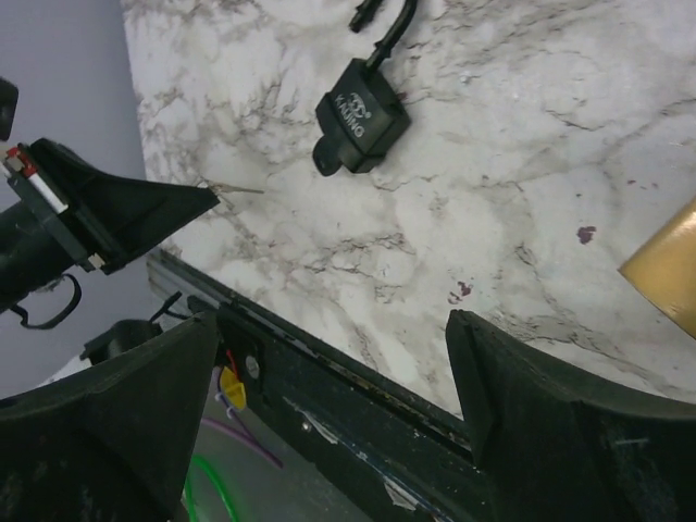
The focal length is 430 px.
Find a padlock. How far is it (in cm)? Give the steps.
Pixel: (363, 116)
Edge pixels: (346, 69), (409, 118)
Apparent span = sqrt((409 - 346)^2 + (118 - 69)^2) = 80 px
Physical span: about 5.0 cm
Depth = focal length * physical span / apparent span = 430 * 5.0 / 80 = 26.9 cm
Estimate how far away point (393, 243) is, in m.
0.299
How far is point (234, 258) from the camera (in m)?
0.494
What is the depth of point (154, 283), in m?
0.755
